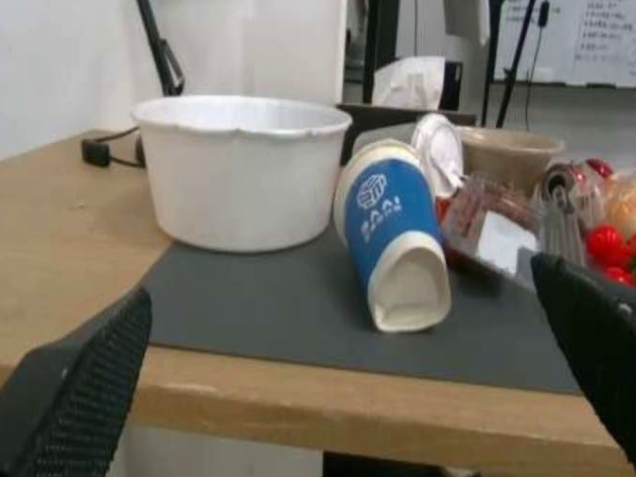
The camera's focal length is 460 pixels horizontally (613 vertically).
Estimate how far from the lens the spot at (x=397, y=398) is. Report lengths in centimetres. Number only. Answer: 26.0
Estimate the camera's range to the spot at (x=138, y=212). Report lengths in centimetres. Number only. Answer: 49.9
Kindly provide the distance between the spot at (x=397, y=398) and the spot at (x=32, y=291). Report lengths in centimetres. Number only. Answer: 26.8
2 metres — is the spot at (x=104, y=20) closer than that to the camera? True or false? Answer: true
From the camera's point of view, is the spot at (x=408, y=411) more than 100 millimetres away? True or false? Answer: true
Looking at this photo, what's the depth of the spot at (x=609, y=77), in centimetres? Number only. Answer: 248.5
